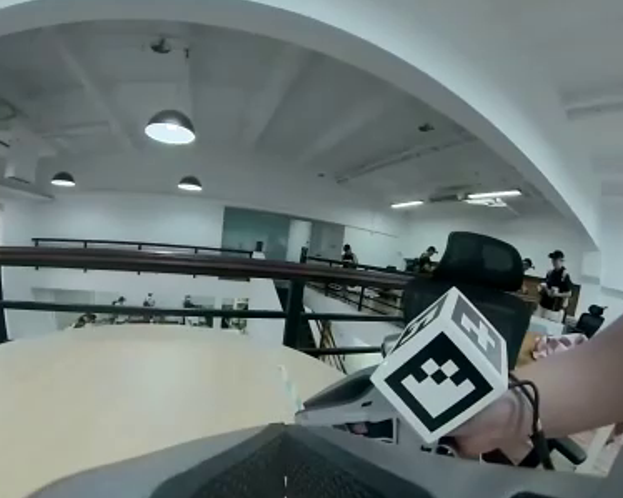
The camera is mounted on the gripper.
is the spot at pixel (505, 179) closer than 830 centimeters to the camera
Answer:
yes
I want to know how far the spot at pixel (304, 388) is from the camera. Measure in centimeters. Number only.
Answer:
50
So how far is the spot at pixel (222, 72) from the spot at pixel (294, 225) in centimeters? Number only.
Answer:
439
Tell me the distance between the spot at pixel (304, 388) and the spot at pixel (274, 192). Measure in centimeters. Number only.
Answer:
639
Can you tell me whether the spot at pixel (222, 72) or the spot at pixel (159, 293) is closer to the camera?
Answer:
spot at pixel (222, 72)
Depth-wise, how much farther is the spot at pixel (274, 192) than the spot at pixel (95, 335) in centimeters? Number only.
Answer:
600
